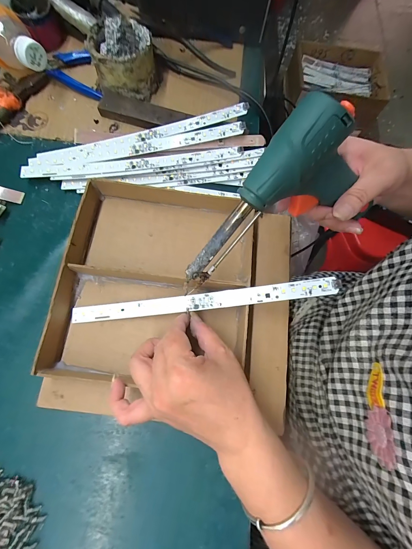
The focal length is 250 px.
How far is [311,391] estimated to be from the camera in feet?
1.039

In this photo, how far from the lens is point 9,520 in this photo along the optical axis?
0.755 ft

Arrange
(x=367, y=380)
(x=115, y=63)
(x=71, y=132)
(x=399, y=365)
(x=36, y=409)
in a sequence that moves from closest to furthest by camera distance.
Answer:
(x=399, y=365)
(x=367, y=380)
(x=36, y=409)
(x=115, y=63)
(x=71, y=132)

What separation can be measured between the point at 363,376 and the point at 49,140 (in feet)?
1.524

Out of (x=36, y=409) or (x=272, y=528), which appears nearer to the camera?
(x=272, y=528)

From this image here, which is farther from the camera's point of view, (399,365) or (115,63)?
(115,63)

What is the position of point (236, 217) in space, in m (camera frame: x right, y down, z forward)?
(0.026, -0.048, 0.210)

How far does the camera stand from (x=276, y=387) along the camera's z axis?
0.275m

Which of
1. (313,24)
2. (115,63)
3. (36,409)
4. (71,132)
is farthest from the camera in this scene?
(313,24)

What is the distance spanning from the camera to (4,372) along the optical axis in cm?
26.9

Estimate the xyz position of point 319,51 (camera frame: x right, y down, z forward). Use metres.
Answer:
(0.436, -0.860, 0.975)

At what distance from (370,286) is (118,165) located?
333 millimetres

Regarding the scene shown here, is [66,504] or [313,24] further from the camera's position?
[313,24]

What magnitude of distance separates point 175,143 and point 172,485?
389mm

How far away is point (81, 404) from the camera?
0.856 ft

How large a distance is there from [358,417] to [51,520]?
299mm

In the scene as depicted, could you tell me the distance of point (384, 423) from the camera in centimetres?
18.7

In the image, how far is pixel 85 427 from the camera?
258mm

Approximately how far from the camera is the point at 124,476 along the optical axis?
0.817ft

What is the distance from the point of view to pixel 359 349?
237 mm

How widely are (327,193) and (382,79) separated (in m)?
1.140

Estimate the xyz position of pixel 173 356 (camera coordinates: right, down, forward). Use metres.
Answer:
(-0.025, 0.065, 0.200)

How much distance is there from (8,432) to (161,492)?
0.540 ft
